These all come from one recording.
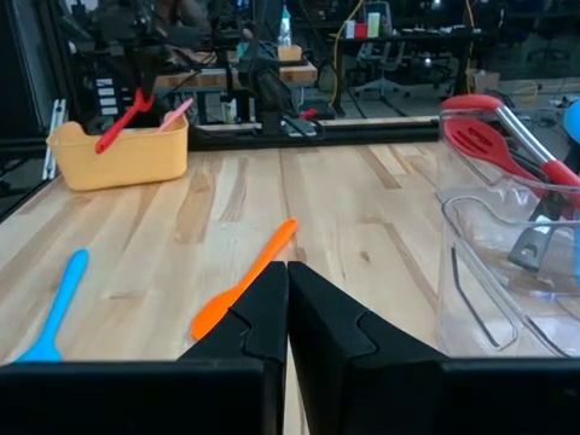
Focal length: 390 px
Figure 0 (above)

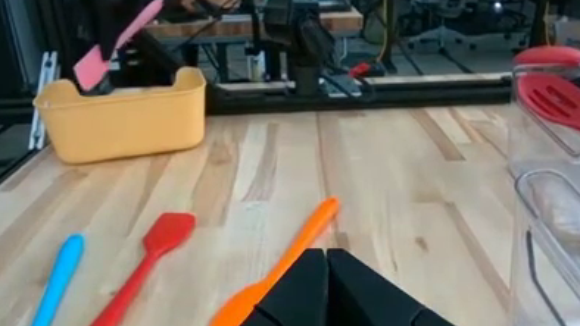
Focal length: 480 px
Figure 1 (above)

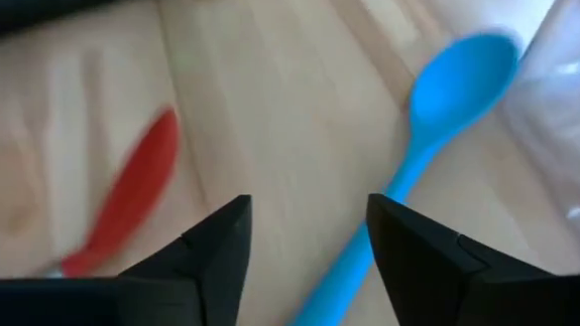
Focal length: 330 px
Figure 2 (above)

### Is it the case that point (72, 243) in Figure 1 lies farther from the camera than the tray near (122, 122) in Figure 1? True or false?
false

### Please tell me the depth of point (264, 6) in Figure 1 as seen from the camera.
0.699 m from the camera.

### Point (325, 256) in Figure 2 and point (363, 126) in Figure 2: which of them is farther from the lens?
I'd go with point (363, 126) in Figure 2.

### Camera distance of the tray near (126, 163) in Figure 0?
Its depth is about 0.563 m.

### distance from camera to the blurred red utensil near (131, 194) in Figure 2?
I'd say 0.186 m.

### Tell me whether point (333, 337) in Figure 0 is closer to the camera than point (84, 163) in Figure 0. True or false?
true

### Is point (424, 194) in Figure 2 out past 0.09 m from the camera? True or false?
true

